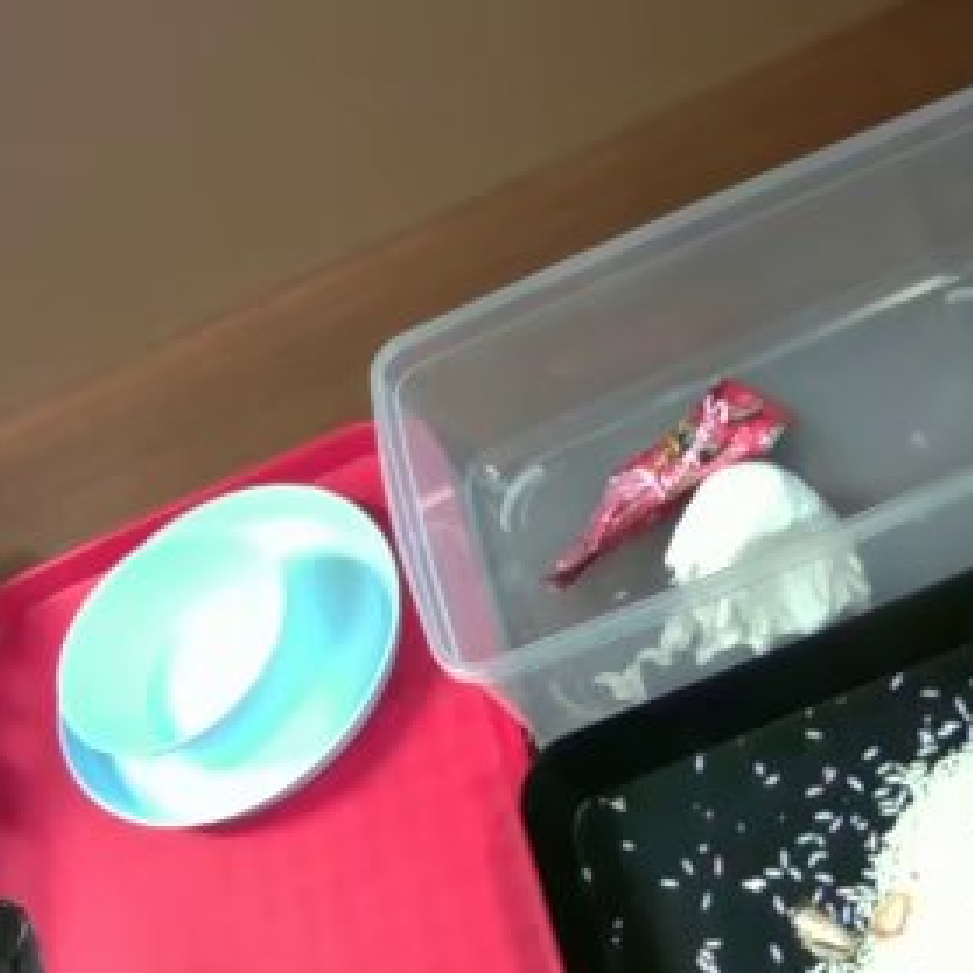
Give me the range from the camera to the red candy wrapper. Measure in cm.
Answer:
53.4
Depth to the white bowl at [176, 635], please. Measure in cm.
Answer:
58.2
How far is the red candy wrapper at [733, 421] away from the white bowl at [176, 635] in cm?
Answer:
30.1
